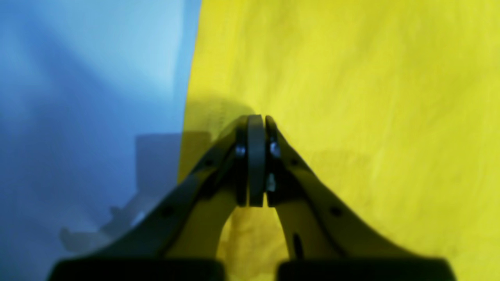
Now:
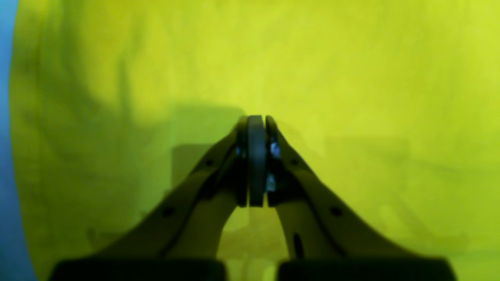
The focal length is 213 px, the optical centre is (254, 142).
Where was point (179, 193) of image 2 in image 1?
on the gripper
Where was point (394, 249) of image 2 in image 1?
on the gripper
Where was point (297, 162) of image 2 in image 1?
on the gripper
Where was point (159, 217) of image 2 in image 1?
on the gripper
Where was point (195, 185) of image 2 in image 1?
on the gripper
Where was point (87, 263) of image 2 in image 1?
on the gripper
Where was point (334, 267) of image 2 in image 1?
on the gripper
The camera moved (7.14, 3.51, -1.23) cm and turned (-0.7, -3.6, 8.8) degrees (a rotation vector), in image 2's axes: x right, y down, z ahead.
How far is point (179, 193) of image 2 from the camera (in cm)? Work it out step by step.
In image 1: it moves with the camera, so can't triangulate
Depth by eye ≈ 7.1 cm
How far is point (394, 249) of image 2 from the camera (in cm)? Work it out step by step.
In image 1: it moves with the camera, so can't triangulate
Depth by eye ≈ 5.4 cm
